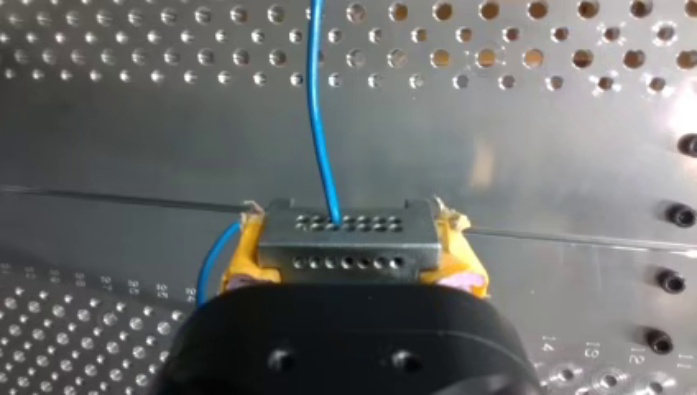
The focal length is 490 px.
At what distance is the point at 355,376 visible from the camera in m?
0.071

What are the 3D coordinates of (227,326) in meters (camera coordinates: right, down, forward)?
(-0.019, 0.020, 0.079)

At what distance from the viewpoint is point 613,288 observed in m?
0.232

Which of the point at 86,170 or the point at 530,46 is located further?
the point at 86,170

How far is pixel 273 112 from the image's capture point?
0.254 meters

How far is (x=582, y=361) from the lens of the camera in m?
0.244

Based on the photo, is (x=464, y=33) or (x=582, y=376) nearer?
(x=464, y=33)

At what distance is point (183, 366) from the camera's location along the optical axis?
0.243 feet

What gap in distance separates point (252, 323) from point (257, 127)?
0.191 metres

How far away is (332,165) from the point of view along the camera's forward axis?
25.3 cm

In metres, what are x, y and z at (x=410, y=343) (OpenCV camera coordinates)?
(0.010, 0.021, 0.076)

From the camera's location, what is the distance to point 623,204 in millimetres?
222

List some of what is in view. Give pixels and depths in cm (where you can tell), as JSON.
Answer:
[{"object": "blue cable", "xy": [314, 106]}, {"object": "grey connector", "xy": [346, 236], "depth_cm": 11.9}]

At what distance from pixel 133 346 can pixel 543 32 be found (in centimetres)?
29.4

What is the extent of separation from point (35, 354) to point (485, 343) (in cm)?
36.3

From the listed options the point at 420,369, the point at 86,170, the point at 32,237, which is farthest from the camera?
the point at 32,237

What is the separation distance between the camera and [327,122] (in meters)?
0.248

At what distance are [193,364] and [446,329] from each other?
0.039m
